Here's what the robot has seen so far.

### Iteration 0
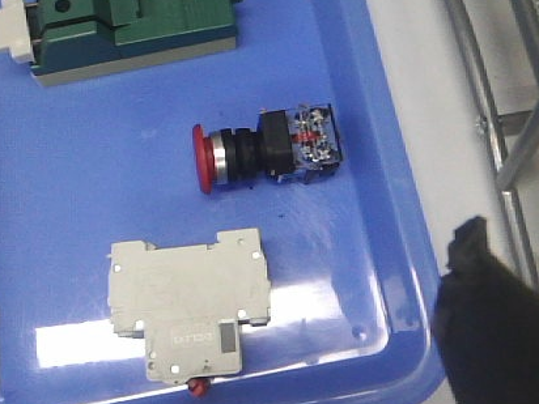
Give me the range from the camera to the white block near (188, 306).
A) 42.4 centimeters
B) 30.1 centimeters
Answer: B)

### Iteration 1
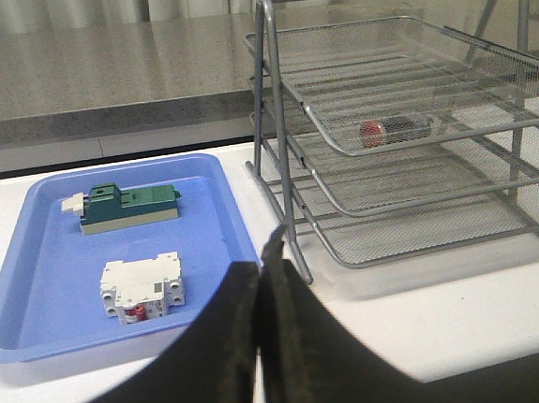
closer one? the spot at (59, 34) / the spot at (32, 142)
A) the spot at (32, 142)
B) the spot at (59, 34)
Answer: A)
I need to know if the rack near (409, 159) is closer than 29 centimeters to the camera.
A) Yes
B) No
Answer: B)
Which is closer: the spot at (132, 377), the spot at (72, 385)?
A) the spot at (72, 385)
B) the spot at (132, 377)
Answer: B)
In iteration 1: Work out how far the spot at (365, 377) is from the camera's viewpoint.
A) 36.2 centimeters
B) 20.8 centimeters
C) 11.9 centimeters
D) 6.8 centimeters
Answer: D)
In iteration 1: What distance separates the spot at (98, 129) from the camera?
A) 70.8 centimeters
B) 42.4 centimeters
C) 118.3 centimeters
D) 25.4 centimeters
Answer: A)
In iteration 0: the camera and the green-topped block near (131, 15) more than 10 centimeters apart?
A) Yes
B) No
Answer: A)
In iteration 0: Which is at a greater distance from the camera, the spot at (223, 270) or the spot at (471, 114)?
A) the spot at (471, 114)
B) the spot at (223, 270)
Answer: A)
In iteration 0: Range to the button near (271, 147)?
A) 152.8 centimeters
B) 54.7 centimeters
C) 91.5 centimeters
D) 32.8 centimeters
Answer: D)
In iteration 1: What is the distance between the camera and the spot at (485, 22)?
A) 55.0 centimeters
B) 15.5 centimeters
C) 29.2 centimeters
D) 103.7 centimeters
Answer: A)
